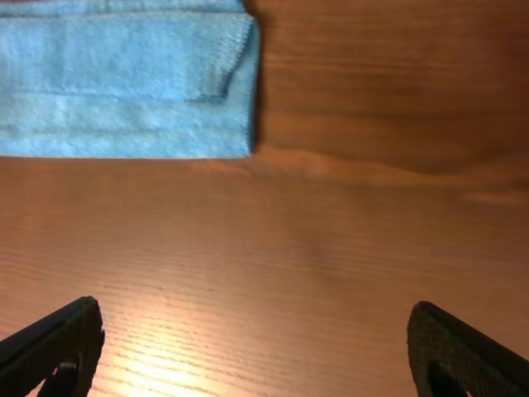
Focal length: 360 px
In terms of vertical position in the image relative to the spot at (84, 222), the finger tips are further down.
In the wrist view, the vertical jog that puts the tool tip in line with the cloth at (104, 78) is 4.2 cm up.
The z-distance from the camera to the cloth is 25.5 cm.
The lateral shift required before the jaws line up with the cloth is 10.7 cm left.
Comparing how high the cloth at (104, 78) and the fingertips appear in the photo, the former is higher.
